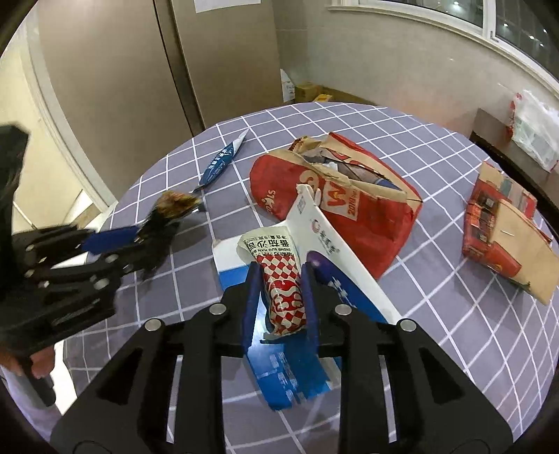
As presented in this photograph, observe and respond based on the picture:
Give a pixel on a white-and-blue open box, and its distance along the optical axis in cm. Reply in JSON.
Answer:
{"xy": [289, 374], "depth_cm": 8.7}

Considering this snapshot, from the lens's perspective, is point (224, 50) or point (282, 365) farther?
point (224, 50)

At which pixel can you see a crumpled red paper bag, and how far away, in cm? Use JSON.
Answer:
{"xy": [335, 206], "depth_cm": 13.3}

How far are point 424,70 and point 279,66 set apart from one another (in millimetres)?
672

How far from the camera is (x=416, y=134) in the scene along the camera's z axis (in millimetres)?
233

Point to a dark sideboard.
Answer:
[506,146]

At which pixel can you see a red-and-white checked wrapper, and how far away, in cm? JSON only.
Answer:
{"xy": [280, 276], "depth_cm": 11.2}

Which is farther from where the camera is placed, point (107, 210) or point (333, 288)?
point (107, 210)

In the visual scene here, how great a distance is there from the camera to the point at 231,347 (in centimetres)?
6.4

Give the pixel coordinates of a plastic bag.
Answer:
(534,129)

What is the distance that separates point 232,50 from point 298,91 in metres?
0.53

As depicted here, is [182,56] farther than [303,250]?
Yes

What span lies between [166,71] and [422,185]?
788 mm

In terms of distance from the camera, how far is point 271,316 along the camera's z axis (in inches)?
4.02

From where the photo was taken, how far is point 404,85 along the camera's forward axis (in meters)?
0.76

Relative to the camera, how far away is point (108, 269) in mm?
89

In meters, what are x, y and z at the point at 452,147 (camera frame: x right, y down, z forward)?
(0.234, -0.092, 0.214)

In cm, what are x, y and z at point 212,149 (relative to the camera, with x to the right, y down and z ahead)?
(-8.1, -7.8, 23.9)

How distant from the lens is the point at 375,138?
0.748ft

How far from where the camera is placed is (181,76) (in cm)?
60.0

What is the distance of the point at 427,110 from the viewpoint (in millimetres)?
749

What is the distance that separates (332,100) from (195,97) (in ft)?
2.52
